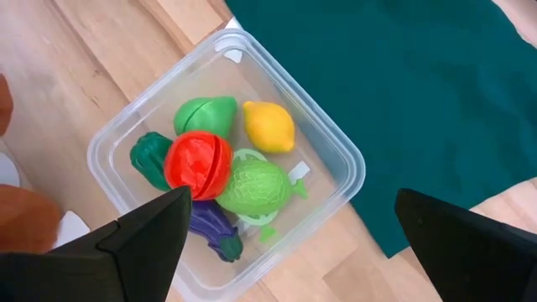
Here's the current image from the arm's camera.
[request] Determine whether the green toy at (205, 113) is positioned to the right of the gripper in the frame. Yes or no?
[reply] no
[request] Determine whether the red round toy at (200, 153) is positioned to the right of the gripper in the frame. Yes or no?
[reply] no
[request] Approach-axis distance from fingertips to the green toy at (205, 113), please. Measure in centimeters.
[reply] 13.6 centimeters
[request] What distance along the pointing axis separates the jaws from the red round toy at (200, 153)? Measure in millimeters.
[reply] 89 millimeters
